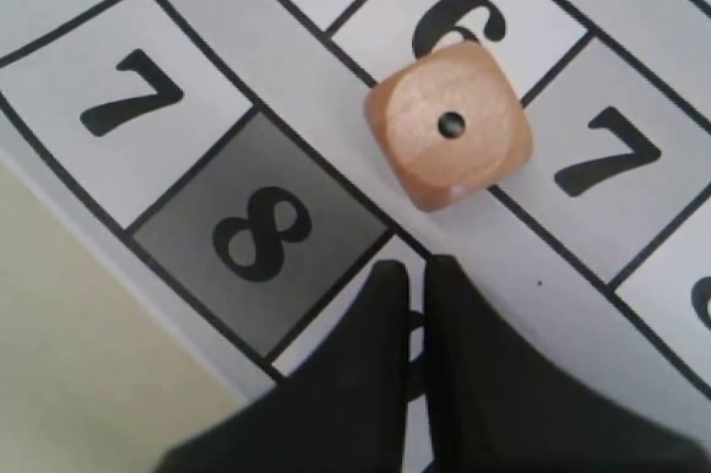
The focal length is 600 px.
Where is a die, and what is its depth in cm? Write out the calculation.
Location: (448, 124)
Opposite edges: (416, 62), (484, 187)
Span in pixels = sqrt((484 - 416)^2 + (187 - 62)^2) = 142 px
True span ≈ 2.8 cm
Depth = focal length * true span / span in pixels = 600 * 2.8 / 142 = 11.8 cm
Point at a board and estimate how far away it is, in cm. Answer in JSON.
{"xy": [197, 42], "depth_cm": 15.2}
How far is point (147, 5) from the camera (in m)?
0.153
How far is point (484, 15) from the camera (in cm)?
14.9
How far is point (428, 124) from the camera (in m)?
0.119
